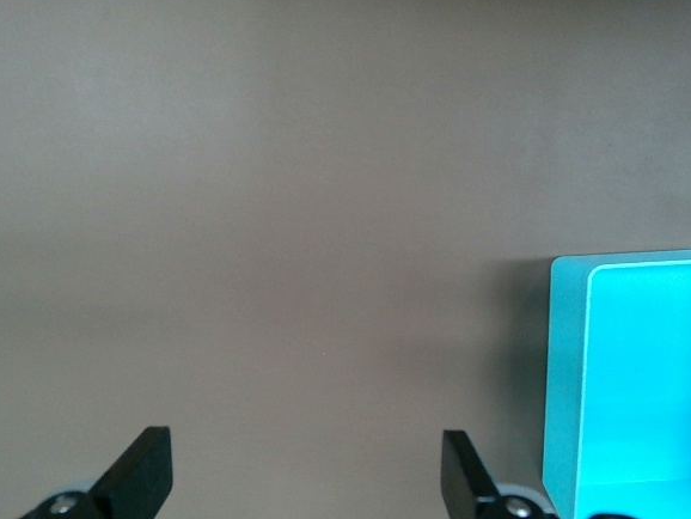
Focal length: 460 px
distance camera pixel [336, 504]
Approximately 59 centimetres.
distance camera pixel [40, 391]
Approximately 56 centimetres.
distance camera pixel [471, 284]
Approximately 54 centimetres.
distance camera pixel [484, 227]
Approximately 53 centimetres.
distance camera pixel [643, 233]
Approximately 53 centimetres.
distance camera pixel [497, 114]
Approximately 51 centimetres.
